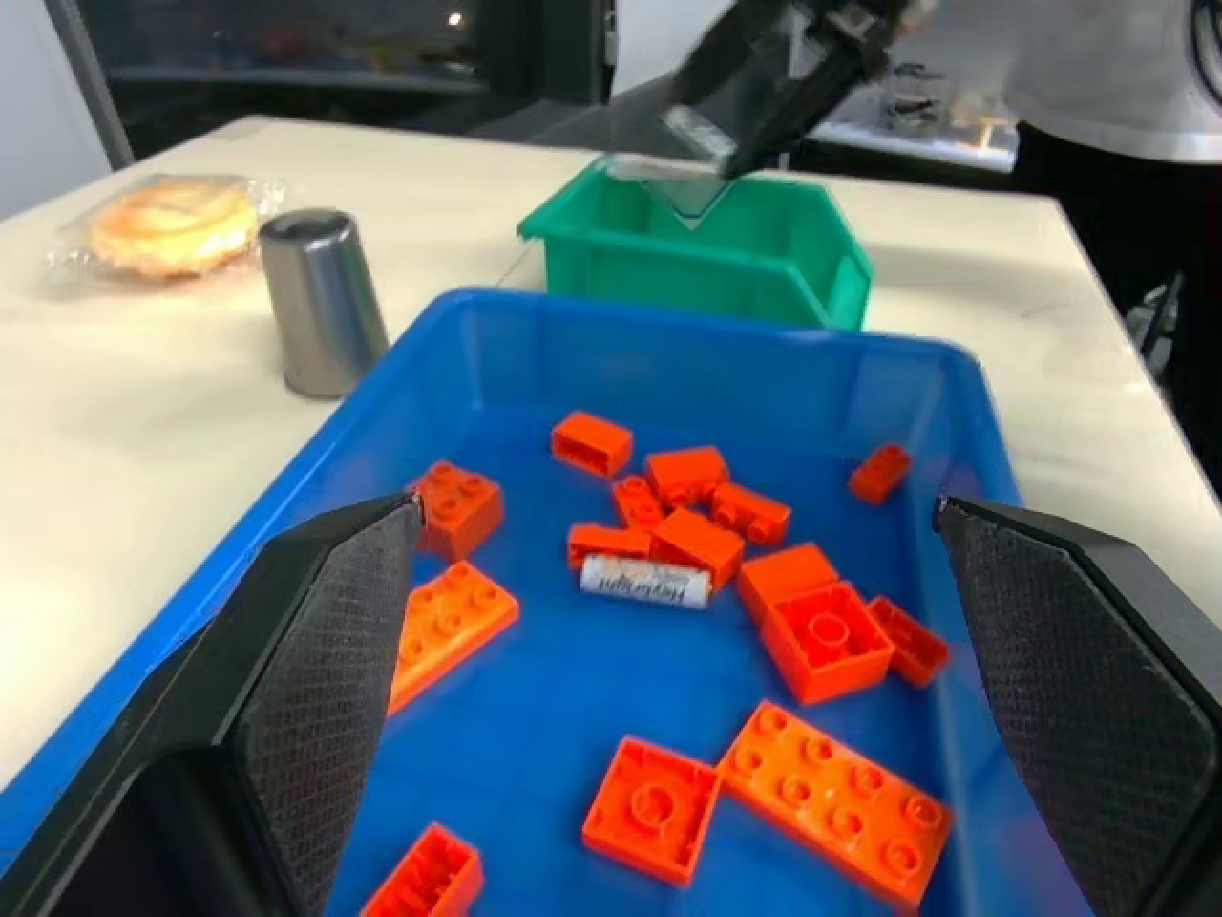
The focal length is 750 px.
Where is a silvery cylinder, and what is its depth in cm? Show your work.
Pixel: (325, 304)
Opposite edges: (274, 312), (373, 293)
Span in the image = √((373 − 274)² + (312 − 293)²) = 101 px
Real span ≈ 4.8 cm
Depth = focal length × real span / span in the image = 750 × 4.8 / 101 = 35.6 cm
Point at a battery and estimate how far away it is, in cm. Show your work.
Pixel: (642, 581)
Opposite edges: (581, 571), (711, 590)
Span in the image = √((711 − 581)² + (590 − 571)²) = 131 px
Real span ≈ 4.7 cm
Depth = focal length × real span / span in the image = 750 × 4.7 / 131 = 26.9 cm
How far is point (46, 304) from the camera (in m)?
0.469
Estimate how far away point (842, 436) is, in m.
0.338
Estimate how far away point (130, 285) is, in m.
0.489
